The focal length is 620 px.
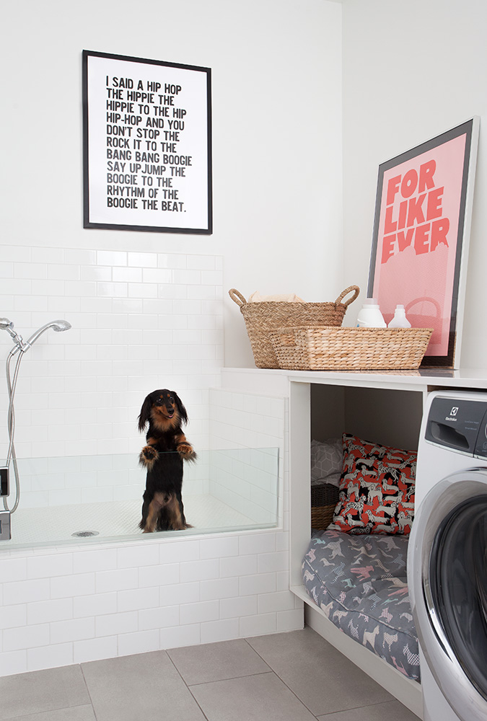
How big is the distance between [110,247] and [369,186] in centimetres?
124

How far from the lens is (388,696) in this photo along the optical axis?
1836 mm

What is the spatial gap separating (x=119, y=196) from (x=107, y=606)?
1734 millimetres

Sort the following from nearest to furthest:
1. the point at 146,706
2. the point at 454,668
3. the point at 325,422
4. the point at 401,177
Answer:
1. the point at 454,668
2. the point at 146,706
3. the point at 401,177
4. the point at 325,422

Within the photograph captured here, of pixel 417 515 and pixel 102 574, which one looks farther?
pixel 102 574

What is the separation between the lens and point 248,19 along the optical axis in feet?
10.00

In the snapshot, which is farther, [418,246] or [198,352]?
[198,352]

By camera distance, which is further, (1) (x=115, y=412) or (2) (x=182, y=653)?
(1) (x=115, y=412)

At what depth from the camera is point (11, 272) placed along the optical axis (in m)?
2.66

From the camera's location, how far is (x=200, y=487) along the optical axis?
2.17m

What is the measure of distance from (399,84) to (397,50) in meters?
0.16

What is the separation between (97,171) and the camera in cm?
279

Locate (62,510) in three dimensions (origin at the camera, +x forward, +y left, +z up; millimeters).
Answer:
(2012, 584, -483)

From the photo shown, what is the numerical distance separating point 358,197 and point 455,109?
771 millimetres

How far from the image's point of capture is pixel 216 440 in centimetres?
291

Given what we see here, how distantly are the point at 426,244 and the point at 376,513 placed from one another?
1051mm

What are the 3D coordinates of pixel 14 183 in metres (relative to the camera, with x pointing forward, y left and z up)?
(2.67, 0.98, 0.76)

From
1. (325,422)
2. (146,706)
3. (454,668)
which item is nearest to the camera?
(454,668)

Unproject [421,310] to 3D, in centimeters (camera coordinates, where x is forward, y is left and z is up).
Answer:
(241, -69, 19)

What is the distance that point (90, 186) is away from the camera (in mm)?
2773

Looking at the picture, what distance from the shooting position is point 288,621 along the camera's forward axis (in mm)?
2297

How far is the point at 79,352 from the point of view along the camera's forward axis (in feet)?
9.07

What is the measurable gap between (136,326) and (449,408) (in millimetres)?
1813
